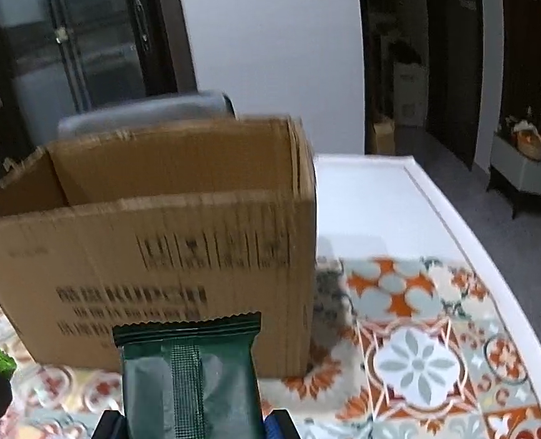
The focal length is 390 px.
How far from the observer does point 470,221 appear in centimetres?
192.2

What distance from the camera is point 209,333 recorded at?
122 mm

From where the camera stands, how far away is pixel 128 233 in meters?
0.198

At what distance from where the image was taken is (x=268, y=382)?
264 millimetres

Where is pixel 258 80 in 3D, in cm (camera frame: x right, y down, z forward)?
(-2.3, -50.0, 132.0)

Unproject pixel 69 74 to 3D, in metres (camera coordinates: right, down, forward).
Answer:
(-0.767, -0.646, 1.357)

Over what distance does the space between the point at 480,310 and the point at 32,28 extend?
66.86 inches

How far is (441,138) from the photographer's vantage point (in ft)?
10.066

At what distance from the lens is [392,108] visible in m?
3.304

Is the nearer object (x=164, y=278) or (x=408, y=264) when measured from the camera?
(x=164, y=278)

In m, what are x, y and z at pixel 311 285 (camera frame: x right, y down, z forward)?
(0.024, 0.037, 0.218)

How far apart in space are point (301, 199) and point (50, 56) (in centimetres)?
157.5

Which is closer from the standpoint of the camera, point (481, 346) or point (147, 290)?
point (147, 290)

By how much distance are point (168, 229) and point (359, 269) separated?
23.9cm

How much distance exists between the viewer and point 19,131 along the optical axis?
1.449 m

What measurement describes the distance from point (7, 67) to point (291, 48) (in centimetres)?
115.5

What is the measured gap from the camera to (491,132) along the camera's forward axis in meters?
2.218

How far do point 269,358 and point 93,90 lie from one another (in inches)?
58.70

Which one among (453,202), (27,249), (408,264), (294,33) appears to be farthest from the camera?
(453,202)

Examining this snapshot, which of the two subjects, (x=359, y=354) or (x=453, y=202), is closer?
(x=359, y=354)

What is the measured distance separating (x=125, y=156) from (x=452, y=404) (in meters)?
0.338

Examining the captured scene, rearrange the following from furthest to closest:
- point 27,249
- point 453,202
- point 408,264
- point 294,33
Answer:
point 453,202 > point 294,33 > point 408,264 > point 27,249

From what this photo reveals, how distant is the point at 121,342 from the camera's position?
116 millimetres
